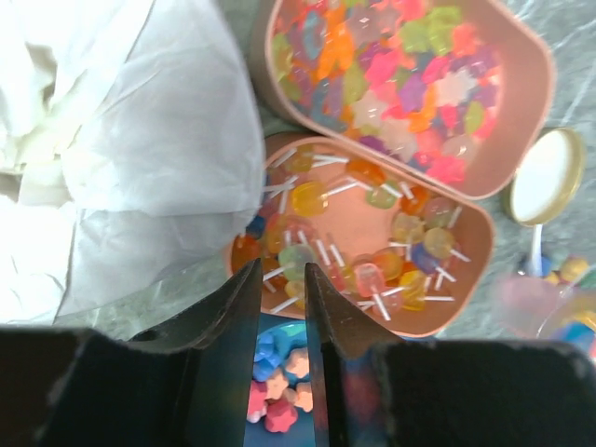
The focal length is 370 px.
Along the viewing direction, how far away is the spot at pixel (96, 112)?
about 8.7 cm
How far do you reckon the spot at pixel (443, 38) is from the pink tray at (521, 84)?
about 7.0 cm
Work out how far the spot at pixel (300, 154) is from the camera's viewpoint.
about 20.6 cm
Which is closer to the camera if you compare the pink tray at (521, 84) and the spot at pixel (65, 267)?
the spot at pixel (65, 267)
